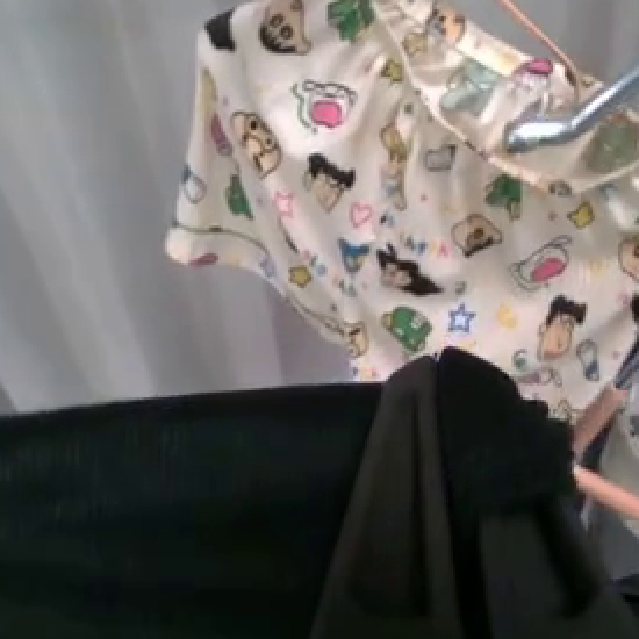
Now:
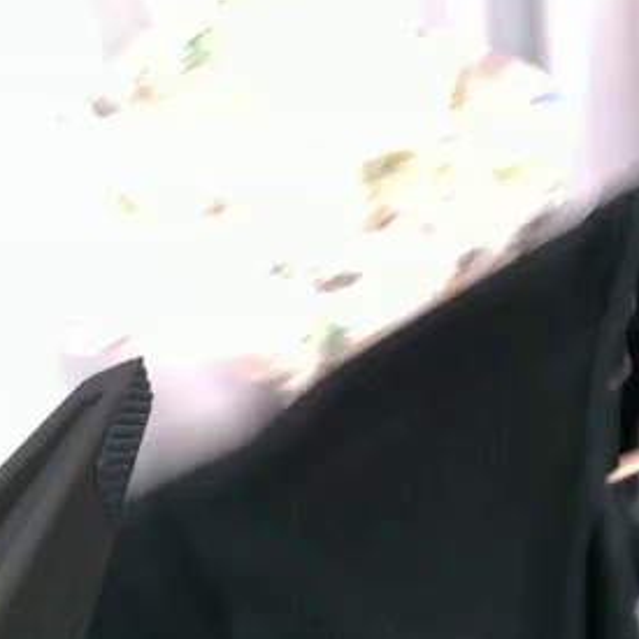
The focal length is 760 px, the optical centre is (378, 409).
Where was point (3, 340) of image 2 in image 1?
[92, 219]
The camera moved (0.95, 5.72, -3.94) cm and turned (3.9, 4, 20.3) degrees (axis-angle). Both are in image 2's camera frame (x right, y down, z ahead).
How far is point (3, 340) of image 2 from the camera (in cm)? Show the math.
Match in image 1: (92, 219)
Lens distortion: small
Without the rotation = (92, 219) rotated by (-3.9, -4, -20.3) degrees = (-7, 389)
Shift in y = 389 − 340 = 49 px
Pixels from centre = 389 − 409 = -20 px
Depth = (focal length × move down − pixels from centre × move ahead) ÷ shift = (760 × 5.72 − (-20) × (-3.94)) ÷ 49 = (4347.2 − 78.8) ÷ 49 = 4268.4 ÷ 49 = 87.1 cm
